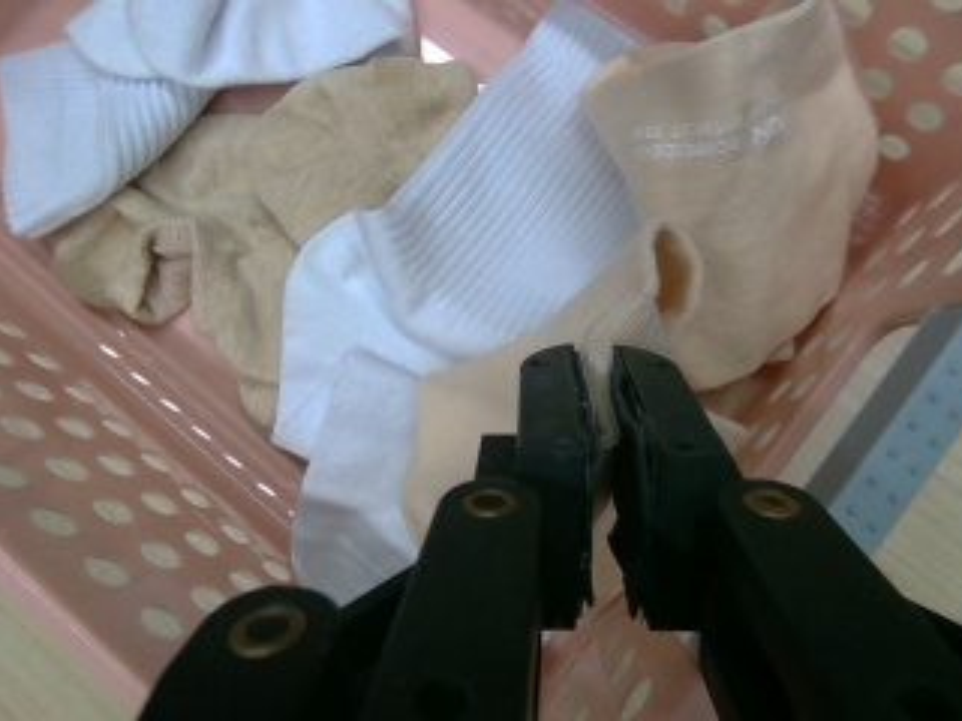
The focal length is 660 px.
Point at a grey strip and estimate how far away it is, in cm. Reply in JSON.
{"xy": [909, 422], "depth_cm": 10.9}
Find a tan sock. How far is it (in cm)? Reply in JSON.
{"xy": [278, 166], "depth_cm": 18.8}
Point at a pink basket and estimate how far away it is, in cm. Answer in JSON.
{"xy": [7, 497], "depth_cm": 12.5}
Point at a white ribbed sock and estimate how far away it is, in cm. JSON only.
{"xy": [488, 226], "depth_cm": 18.4}
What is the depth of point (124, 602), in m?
0.122
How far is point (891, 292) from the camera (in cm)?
14.8
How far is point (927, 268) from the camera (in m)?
0.139
